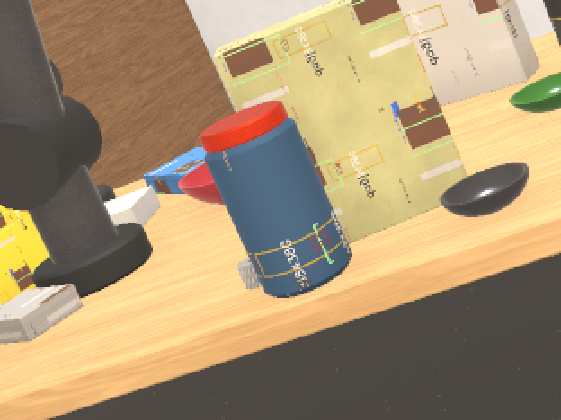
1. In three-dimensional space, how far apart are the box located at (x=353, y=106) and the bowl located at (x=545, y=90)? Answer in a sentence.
As the crow flies, the box located at (x=353, y=106) to the bowl located at (x=545, y=90) is 31 cm.
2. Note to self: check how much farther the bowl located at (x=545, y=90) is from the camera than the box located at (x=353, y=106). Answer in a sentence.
Compared with the box located at (x=353, y=106), the bowl located at (x=545, y=90) is farther from the lens by 21 cm.
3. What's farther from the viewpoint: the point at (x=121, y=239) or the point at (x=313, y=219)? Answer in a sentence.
From the camera's viewpoint, the farther of the point at (x=121, y=239) and the point at (x=313, y=219) is the point at (x=121, y=239).
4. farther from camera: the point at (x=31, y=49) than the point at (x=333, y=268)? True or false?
True.
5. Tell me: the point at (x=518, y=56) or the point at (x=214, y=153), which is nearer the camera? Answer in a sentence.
Depth-wise, of the point at (x=518, y=56) and the point at (x=214, y=153), the nearer is the point at (x=214, y=153).
